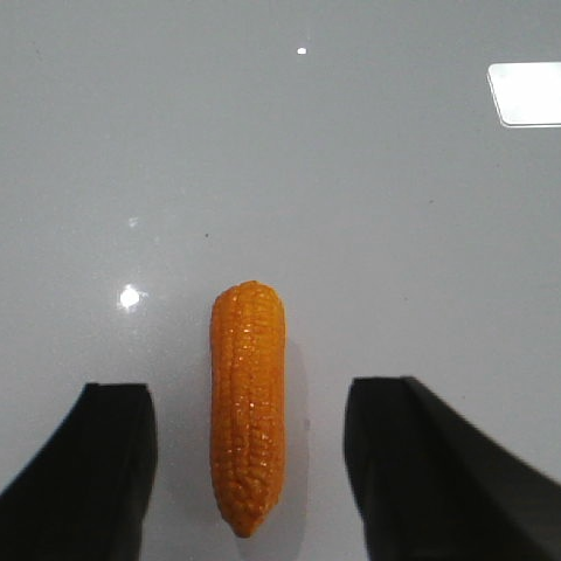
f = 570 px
length (the corn at (x=247, y=330)) - 13.4 cm
required jaw opening for the corn at (x=247, y=330) - 3.8 cm
